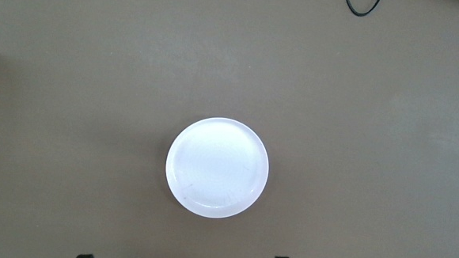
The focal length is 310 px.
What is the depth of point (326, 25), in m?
0.535
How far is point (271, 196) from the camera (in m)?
0.586
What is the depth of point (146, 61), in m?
0.532
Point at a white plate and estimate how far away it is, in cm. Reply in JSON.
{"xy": [217, 167], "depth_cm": 56.8}
